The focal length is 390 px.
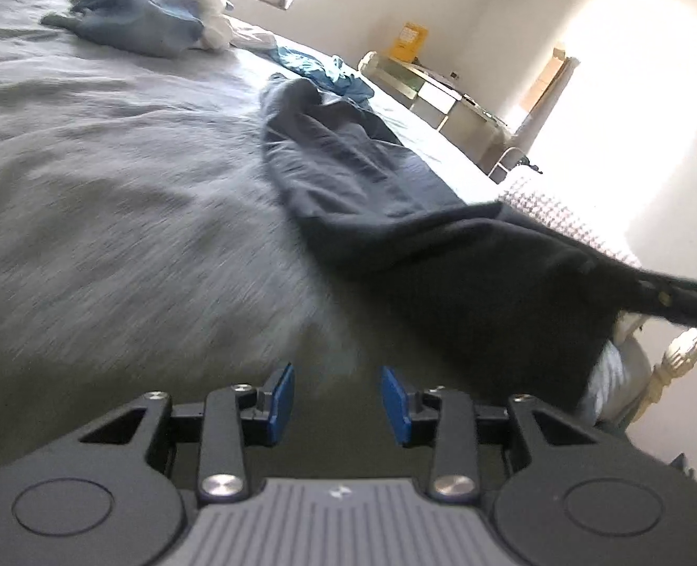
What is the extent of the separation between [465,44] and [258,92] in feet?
7.768

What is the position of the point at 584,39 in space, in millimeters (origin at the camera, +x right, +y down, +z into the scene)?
(1353, -1374, 1594)

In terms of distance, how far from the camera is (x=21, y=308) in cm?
11.1

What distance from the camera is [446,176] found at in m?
0.662

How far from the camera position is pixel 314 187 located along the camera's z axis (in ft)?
0.889

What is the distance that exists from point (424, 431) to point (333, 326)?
0.105 m

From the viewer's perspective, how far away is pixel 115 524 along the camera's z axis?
4.3 cm

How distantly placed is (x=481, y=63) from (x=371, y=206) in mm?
2420

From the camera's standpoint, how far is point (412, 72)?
2013 millimetres

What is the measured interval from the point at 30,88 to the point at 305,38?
86.64 inches

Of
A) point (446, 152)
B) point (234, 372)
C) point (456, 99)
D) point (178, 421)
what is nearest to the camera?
point (178, 421)

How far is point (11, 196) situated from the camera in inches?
5.29

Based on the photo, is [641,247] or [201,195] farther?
[641,247]

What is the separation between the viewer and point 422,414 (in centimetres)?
10.2

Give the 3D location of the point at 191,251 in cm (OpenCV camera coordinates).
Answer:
(-7.7, -1.6, 18.2)

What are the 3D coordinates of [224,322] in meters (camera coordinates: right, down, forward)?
(-0.054, 0.018, 0.164)

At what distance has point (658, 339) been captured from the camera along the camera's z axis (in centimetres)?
136.5

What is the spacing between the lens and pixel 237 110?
1.230ft

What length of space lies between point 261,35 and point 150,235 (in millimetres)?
810

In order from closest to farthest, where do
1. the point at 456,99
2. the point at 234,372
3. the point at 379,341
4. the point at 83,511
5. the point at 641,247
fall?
the point at 83,511 < the point at 234,372 < the point at 379,341 < the point at 641,247 < the point at 456,99

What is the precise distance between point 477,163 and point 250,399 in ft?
7.319

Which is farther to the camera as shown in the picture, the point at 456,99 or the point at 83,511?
the point at 456,99

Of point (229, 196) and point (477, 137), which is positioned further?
point (477, 137)
